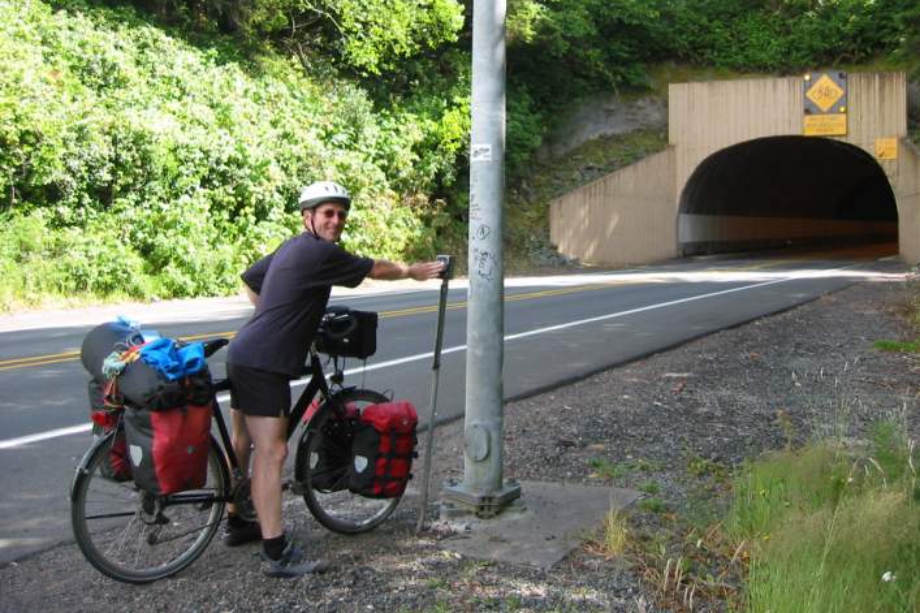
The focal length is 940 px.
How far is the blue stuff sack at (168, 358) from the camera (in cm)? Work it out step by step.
Edges: (139, 354), (206, 364)
Actual size ≈ 29.5 cm
Apparent size = √((206 - 139)² + (364 - 354)²) = 68 px
Depth = focal length × actual size / apparent size = 940 × 29.5 / 68 = 407.8 cm
